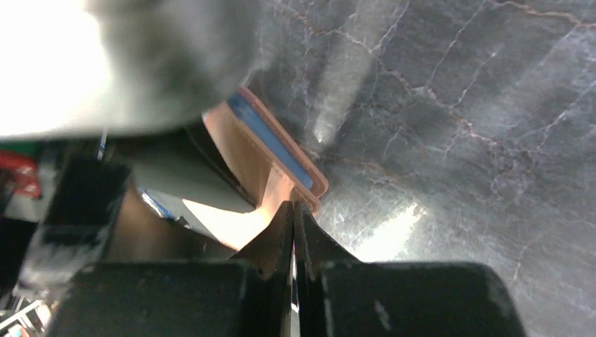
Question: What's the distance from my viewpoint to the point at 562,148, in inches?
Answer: 3.4 inches.

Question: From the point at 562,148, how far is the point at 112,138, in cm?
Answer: 14.8 centimeters.

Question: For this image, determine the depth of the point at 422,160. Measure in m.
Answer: 0.115 meters.

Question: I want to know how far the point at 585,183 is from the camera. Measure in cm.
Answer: 8.7 centimeters.

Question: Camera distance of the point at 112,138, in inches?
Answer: 4.5 inches.

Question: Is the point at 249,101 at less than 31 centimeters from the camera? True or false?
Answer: True.

